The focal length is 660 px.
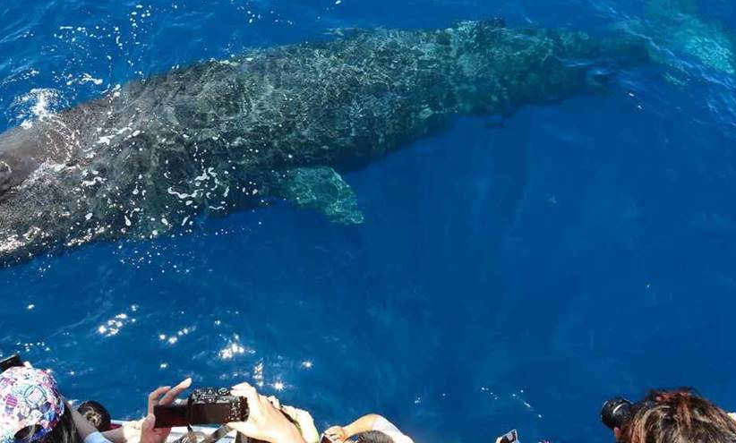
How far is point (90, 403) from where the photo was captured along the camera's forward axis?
5811 mm

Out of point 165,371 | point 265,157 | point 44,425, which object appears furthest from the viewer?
point 265,157

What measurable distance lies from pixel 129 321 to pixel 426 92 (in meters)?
6.05

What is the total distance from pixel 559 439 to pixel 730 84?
8478 mm

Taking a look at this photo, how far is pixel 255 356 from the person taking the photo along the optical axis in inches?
336

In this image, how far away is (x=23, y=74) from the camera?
11098 millimetres

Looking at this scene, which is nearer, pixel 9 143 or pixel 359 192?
pixel 9 143

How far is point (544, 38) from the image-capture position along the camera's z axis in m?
12.7

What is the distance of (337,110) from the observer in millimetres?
10315

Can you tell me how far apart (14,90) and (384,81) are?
6.23 metres

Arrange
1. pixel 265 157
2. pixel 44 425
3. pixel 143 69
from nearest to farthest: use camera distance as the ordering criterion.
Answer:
pixel 44 425 < pixel 265 157 < pixel 143 69

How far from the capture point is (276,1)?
13.2m

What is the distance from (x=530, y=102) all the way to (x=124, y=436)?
9.45 m

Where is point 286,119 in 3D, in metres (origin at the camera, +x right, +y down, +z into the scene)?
(-1.24, -1.55, 9.94)

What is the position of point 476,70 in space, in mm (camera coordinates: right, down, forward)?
(1894, -2660, 11806)

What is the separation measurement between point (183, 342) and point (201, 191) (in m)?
2.25

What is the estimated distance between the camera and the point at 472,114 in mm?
11806

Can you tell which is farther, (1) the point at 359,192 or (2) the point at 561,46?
(2) the point at 561,46

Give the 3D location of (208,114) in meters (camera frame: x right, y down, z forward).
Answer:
(-2.36, -1.58, 9.57)

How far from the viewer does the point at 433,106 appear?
1129 cm

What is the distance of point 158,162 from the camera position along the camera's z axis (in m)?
9.21

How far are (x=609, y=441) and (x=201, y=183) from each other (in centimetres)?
651

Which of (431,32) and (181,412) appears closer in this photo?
(181,412)
